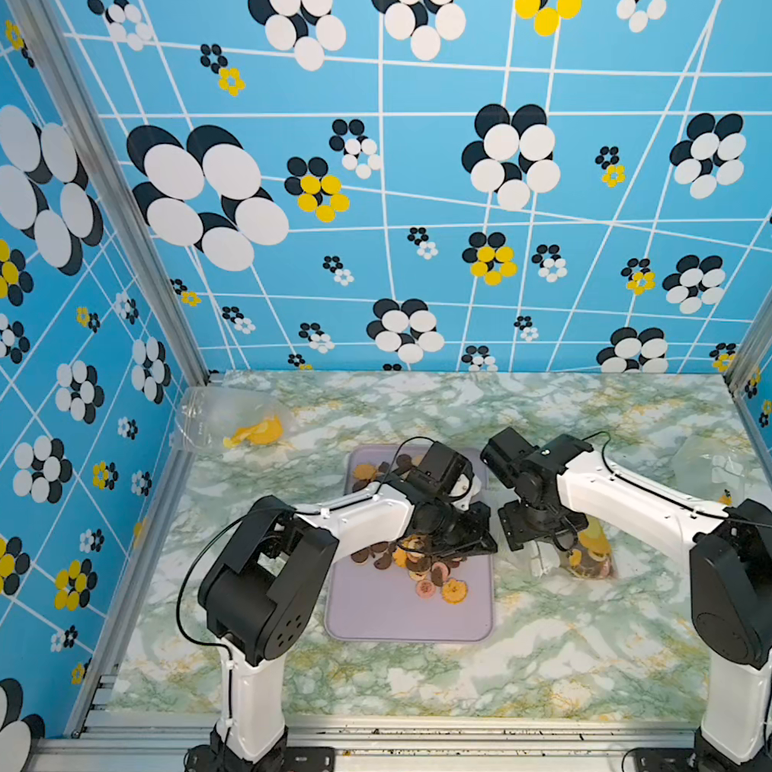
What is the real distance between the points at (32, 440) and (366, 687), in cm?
58.2
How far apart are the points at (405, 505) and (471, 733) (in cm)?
38.7
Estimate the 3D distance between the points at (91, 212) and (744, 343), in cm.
125.0
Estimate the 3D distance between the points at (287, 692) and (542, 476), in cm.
50.7
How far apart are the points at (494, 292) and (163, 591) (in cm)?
80.4
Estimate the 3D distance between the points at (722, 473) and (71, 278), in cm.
110.8
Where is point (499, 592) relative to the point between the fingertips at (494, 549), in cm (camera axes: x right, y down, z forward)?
0.8, 7.1, 0.3
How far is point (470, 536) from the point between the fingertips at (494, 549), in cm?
10.5
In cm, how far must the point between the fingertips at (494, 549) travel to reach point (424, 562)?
11.9
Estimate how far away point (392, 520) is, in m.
0.67
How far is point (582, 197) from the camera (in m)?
0.96
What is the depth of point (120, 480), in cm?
97.7
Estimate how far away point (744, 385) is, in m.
1.24
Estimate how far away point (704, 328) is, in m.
1.17
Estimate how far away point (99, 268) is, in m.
0.91
